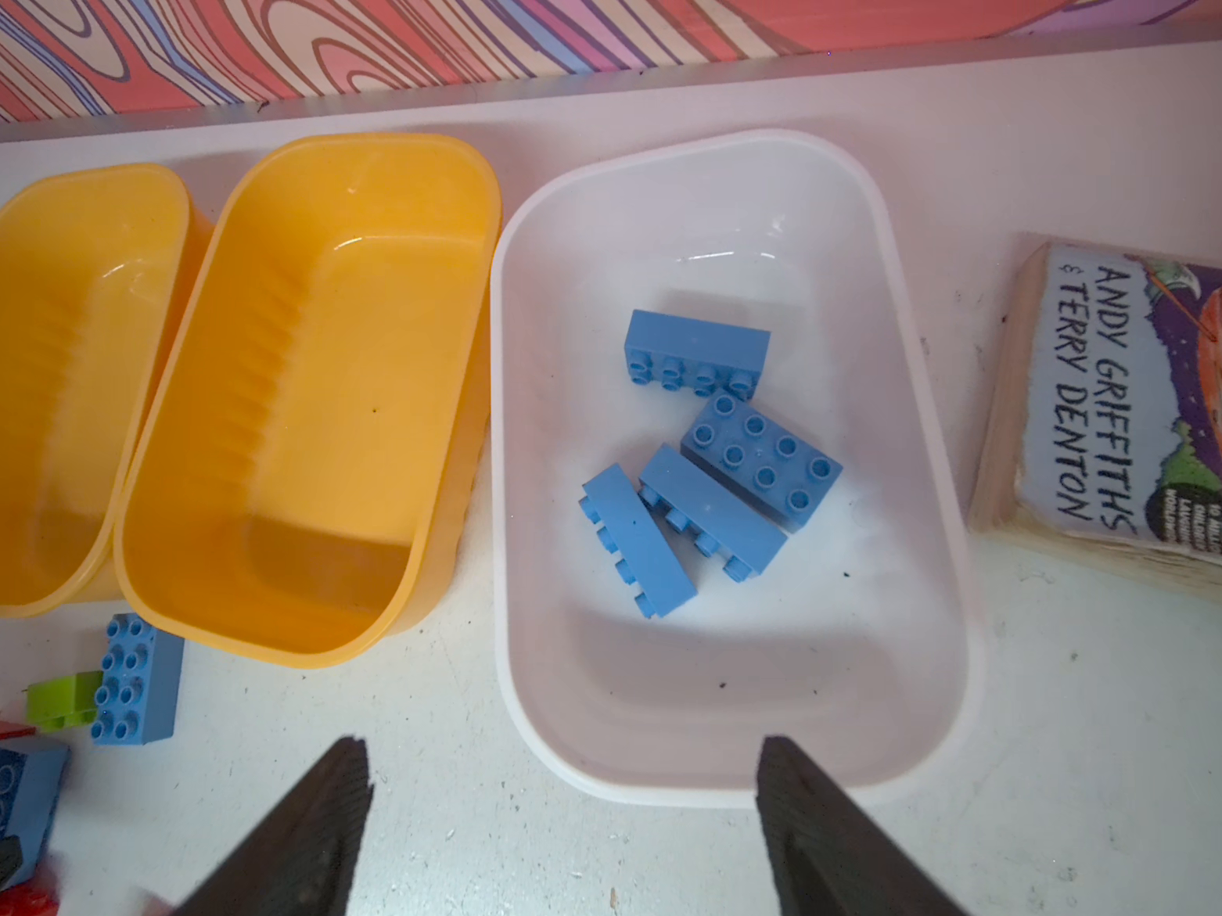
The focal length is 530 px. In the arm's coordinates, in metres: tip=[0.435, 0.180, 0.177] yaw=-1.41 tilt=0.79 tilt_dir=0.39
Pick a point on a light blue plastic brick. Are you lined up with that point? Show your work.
Light blue plastic brick: at (629, 536)
Spot straight below the gripper: (628, 688)
Offset right in the image ≈ 0.007 m
Offset up in the image ≈ 0.061 m
Image right, in the arm's axes = (cos(yaw), sin(yaw)) = (cos(-1.41), sin(-1.41)) = (0.160, -0.987)
Image up, in the arm's axes = (-sin(yaw), cos(yaw)) = (0.987, 0.160)
Move = offset right · image right + offset up · image up = 0.007 · (0.160, -0.987) + 0.061 · (0.987, 0.160) = (0.061, 0.003) m
Goal = tip + move = (0.435, 0.180) + (0.061, 0.003) = (0.496, 0.183) m
Distance to move = √(0.061² + 0.003²) = 0.061 m
Lined up (within 0.02 m)? 0.061 ≥ 0.02, so no
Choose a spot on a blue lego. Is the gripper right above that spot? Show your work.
Blue lego: at (134, 698)
Spot straight below the gripper: (628, 688)
Offset right in the image ≈ -0.259 m
Offset up in the image ≈ -0.006 m
Image right, in the arm's axes = (cos(yaw), sin(yaw)) = (cos(-1.41), sin(-1.41)) = (0.160, -0.987)
Image up, in the arm's axes = (-sin(yaw), cos(yaw)) = (0.987, 0.160)
Move = offset right · image right + offset up · image up = -0.259 · (0.160, -0.987) + (-0.006) · (0.987, 0.160) = (-0.047, 0.255) m
Goal = tip + move = (0.435, 0.180) + (-0.047, 0.255) = (0.388, 0.435) m
Distance to move = √((-0.047)² + 0.255²) = 0.259 m
Lined up (within 0.02 m)? 0.259 ≥ 0.02, so no
